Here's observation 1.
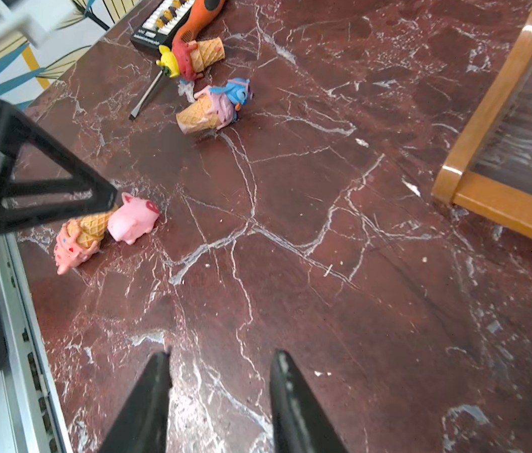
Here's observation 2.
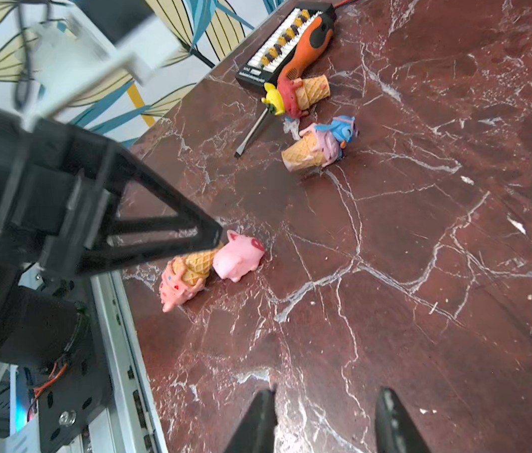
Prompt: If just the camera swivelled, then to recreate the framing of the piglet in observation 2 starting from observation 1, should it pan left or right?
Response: Left

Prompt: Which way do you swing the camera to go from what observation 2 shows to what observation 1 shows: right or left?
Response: Right

